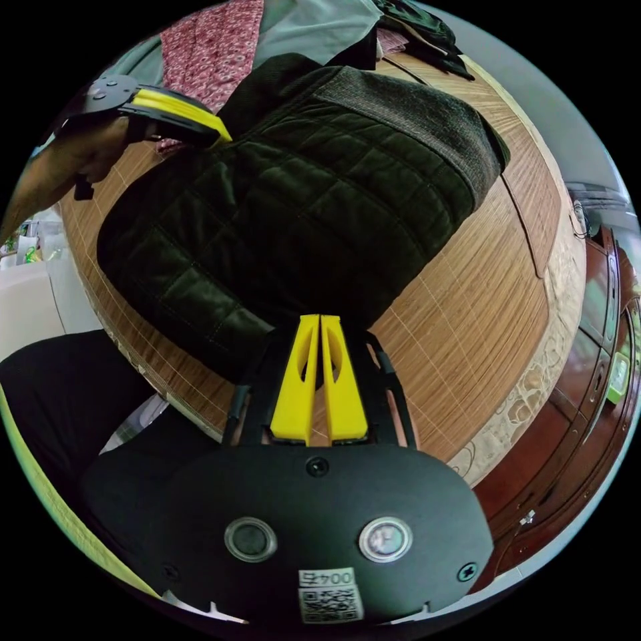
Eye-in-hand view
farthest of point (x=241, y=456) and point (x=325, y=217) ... point (x=325, y=217)
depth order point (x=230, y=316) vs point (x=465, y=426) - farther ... point (x=465, y=426)
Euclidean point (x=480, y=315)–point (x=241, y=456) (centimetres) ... 34.3
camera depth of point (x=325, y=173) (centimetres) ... 10.9
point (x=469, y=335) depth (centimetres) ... 23.8
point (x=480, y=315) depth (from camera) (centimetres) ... 23.3
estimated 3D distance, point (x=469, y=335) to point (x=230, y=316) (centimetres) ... 32.2
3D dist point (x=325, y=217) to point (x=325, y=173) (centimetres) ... 3.7
